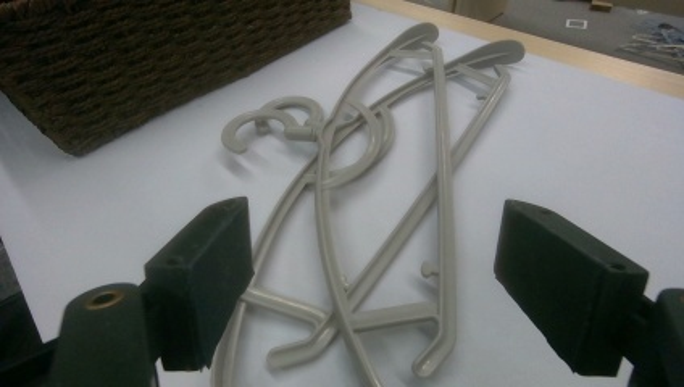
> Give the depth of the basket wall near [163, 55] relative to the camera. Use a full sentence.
The picture puts the basket wall near [163, 55] at a depth of 13.0 in.
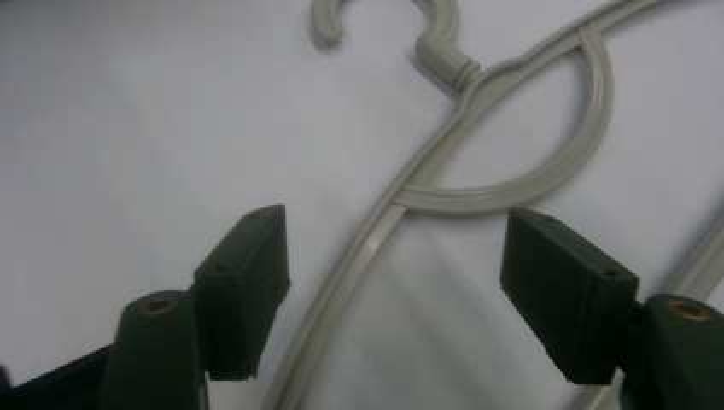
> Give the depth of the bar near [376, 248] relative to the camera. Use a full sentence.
The picture puts the bar near [376, 248] at a depth of 5.1 in.
